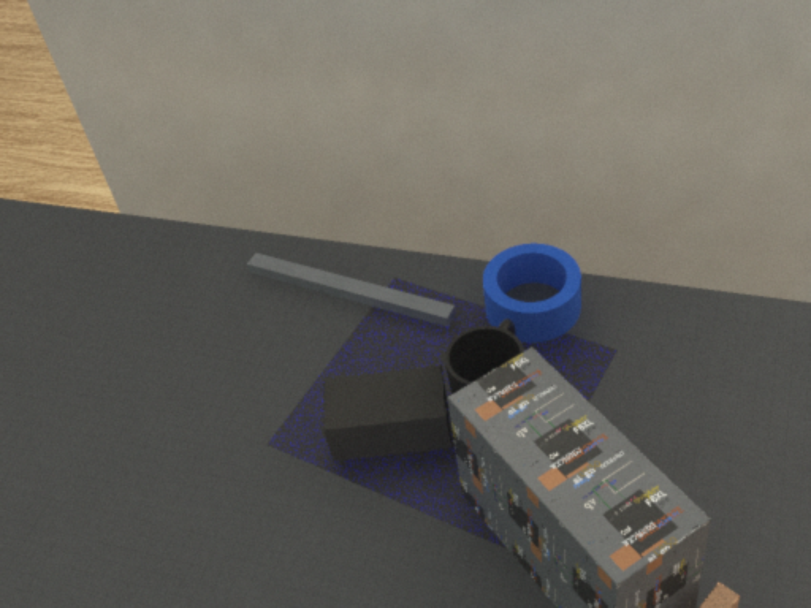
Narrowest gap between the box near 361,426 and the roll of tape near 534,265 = 10.3 centimetres
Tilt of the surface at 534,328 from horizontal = 90 deg
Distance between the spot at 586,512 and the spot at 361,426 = 28.1 centimetres
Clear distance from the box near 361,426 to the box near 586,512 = 5.1 centimetres
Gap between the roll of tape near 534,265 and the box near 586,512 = 13.8 centimetres
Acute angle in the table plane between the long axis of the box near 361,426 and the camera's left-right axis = 2 deg
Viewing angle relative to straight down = 44 deg
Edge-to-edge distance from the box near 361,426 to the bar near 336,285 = 9.9 centimetres
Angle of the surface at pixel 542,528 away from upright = 0 deg
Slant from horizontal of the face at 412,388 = 0 deg
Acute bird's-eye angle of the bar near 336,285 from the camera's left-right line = 26 deg
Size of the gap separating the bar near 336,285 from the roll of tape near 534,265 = 3.4 centimetres
